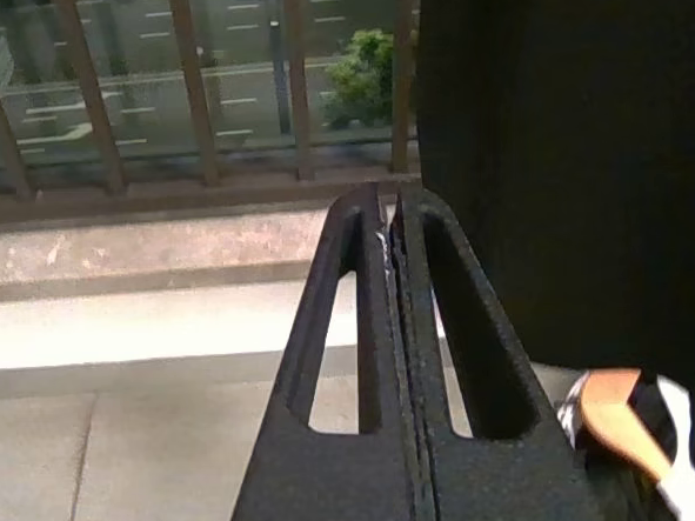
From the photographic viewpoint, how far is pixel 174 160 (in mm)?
1034

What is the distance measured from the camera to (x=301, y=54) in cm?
91.0

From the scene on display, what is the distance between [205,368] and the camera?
1158 millimetres

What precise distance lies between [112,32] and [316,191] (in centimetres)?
32.6

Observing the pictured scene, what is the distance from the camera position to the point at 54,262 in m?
1.003

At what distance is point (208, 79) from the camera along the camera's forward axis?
94.8 centimetres

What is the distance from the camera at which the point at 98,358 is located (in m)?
1.140

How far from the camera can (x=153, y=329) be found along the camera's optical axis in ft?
3.632

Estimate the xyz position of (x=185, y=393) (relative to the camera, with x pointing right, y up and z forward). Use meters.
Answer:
(-0.243, -0.199, 1.174)

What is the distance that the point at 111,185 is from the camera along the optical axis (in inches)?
39.92

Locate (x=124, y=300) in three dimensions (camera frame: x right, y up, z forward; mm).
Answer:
(-305, -53, 1060)

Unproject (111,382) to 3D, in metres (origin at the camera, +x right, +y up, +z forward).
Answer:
(-0.355, -0.183, 1.168)

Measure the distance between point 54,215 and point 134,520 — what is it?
42.4cm

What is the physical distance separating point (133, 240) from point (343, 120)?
322 millimetres

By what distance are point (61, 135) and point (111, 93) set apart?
96mm

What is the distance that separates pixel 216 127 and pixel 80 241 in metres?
0.240

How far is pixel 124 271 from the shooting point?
0.994 meters

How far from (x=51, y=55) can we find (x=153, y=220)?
25.3 centimetres
